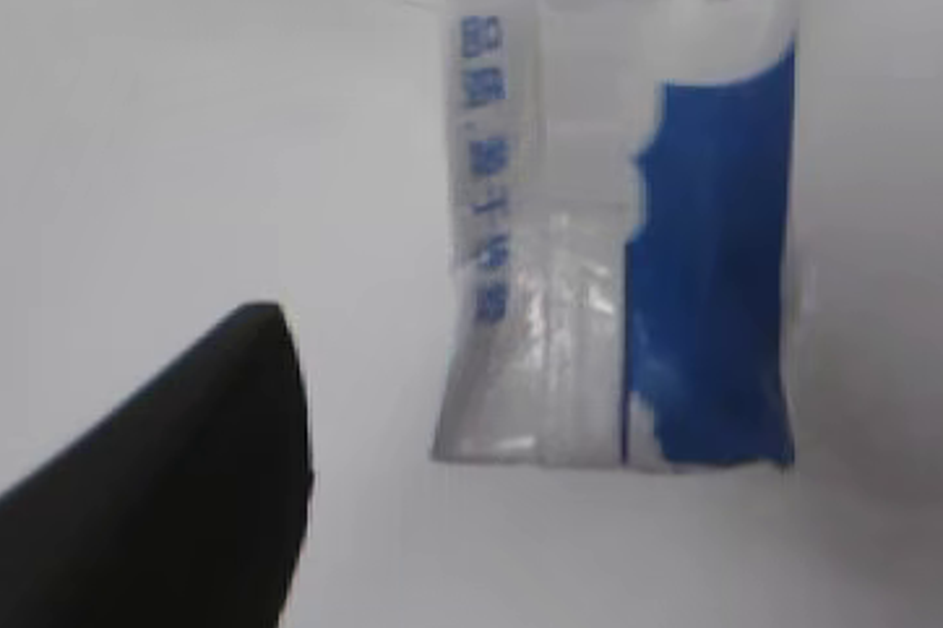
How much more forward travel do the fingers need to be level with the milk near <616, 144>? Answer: 6 mm
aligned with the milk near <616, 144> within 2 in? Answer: yes
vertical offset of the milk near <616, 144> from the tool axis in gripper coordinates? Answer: up: 24 mm
